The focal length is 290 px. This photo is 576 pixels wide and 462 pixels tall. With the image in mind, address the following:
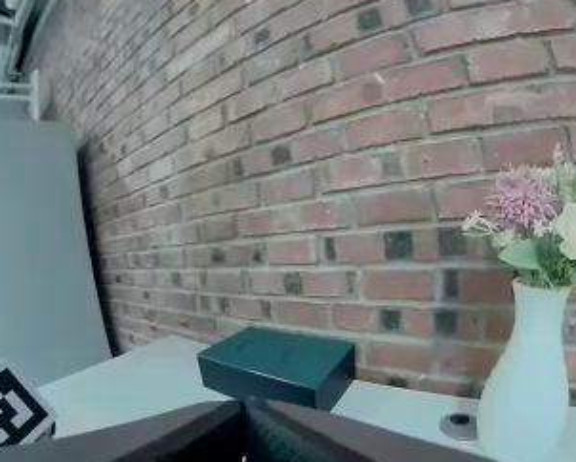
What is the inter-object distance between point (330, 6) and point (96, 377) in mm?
909

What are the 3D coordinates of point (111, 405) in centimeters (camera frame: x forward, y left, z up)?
(42.8, 32.9, -33.3)

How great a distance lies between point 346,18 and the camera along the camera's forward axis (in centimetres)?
44.1

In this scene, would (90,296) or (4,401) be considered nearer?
(4,401)

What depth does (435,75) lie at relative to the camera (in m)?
0.388

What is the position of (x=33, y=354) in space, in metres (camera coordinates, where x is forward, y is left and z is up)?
(0.717, 0.878, -0.422)

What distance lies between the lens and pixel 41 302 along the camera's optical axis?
2.506 feet

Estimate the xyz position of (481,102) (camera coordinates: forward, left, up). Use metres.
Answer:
(0.363, -0.273, 0.181)

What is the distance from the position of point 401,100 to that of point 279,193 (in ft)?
0.859

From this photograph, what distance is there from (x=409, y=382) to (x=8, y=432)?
53.7cm

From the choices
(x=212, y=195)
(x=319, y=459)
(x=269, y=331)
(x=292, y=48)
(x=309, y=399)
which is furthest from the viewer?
(x=212, y=195)

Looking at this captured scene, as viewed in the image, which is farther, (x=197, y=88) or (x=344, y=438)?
(x=197, y=88)

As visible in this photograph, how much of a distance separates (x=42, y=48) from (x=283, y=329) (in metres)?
2.154

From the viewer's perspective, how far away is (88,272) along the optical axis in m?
0.926

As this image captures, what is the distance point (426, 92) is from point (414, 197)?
156 millimetres

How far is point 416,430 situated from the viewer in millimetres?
337

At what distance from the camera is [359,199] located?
0.469 meters

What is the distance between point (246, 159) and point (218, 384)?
43.8 centimetres

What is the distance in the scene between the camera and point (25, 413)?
0.140 meters

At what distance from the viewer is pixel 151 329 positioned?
2.813 feet

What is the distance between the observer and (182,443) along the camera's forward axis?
0.063 m

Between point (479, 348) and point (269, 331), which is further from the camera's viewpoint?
point (269, 331)

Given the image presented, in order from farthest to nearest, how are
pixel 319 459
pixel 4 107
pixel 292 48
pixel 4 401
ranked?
pixel 4 107 → pixel 292 48 → pixel 4 401 → pixel 319 459
